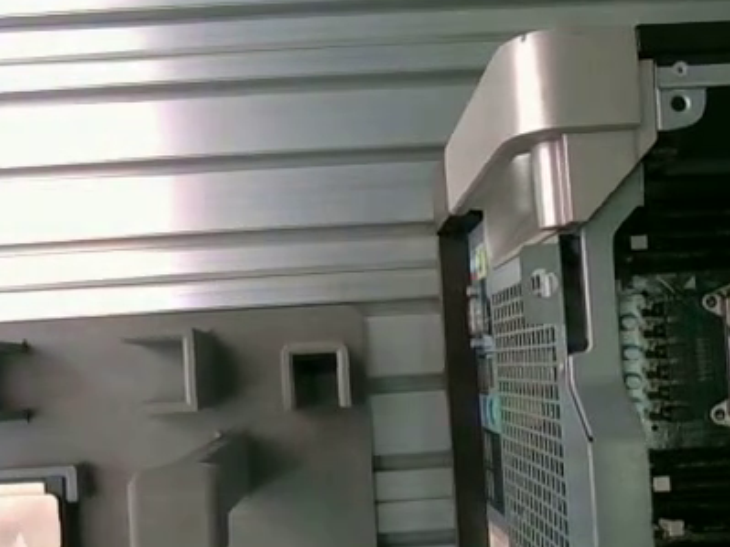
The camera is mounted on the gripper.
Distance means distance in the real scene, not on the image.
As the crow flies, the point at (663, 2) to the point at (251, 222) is 248 mm.
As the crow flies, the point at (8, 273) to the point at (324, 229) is 164 mm.
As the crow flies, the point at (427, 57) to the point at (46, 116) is 200 mm.
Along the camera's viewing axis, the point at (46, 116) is 381 mm out.
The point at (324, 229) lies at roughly 380 mm from the camera.
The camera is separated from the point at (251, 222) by 378 mm.
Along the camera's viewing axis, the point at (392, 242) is 380 mm out.
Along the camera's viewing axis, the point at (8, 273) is 369 mm out.
